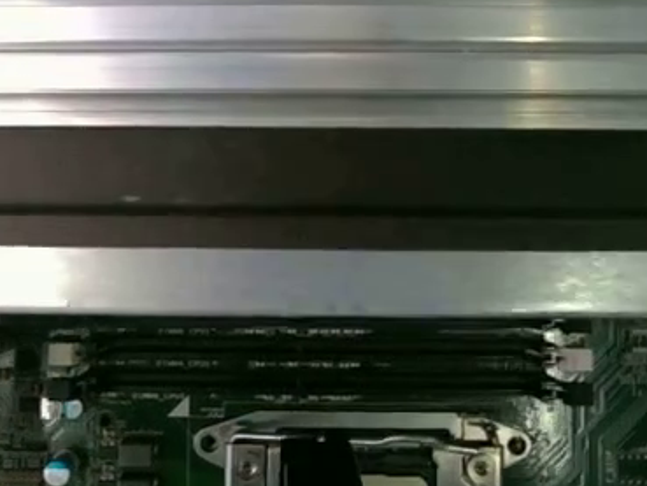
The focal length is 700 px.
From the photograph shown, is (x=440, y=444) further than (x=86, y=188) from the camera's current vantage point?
Yes

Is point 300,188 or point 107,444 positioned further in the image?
point 107,444

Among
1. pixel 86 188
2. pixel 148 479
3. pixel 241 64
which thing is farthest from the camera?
pixel 241 64

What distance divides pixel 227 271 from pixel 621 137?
40 millimetres

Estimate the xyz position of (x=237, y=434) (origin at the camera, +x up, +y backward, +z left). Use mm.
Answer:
(-58, -214, 26)

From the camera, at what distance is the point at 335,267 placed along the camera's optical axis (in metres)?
0.069

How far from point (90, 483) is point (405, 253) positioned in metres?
0.180

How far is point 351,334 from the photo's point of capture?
0.217 m

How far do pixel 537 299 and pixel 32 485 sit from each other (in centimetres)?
19.3

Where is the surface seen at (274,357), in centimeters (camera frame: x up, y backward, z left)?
(-3.5, -21.6, 1.5)

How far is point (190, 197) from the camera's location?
0.067m

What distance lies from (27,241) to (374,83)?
0.195 m

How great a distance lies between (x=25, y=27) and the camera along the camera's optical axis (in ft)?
0.782

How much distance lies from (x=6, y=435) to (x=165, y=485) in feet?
0.169

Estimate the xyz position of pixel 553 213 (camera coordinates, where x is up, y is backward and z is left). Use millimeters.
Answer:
(3, -69, -22)

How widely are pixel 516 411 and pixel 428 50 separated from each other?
0.412ft

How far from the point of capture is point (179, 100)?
0.244 m

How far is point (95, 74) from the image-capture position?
24.1 cm

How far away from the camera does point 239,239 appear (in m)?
0.068

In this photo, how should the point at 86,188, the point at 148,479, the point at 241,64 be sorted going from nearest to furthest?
1. the point at 86,188
2. the point at 148,479
3. the point at 241,64

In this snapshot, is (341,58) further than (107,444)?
Yes

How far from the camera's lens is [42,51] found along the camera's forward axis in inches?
9.44

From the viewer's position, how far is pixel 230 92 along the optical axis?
0.245 m
